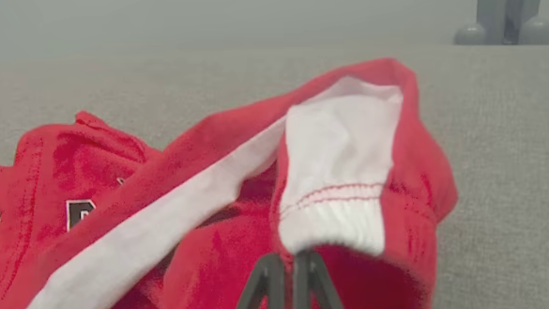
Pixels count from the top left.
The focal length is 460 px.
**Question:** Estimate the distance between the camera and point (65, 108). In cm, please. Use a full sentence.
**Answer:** From the lens, point (65, 108) is about 41.0 centimetres away.

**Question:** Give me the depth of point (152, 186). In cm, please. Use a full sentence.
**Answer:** The camera sees point (152, 186) at a depth of 18.4 centimetres.

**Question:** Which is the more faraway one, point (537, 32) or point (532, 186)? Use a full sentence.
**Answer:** In terms of distance to the camera, between point (537, 32) and point (532, 186) the larger belongs to point (537, 32).

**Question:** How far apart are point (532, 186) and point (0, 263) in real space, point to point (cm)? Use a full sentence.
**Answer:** A string stretched from point (532, 186) to point (0, 263) would measure 26.8 centimetres.

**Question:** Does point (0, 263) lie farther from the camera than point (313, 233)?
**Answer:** Yes

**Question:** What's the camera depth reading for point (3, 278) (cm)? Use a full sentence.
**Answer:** The picture puts point (3, 278) at a depth of 22.4 centimetres.

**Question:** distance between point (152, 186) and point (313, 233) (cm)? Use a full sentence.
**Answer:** A string stretched from point (152, 186) to point (313, 233) would measure 10.3 centimetres.

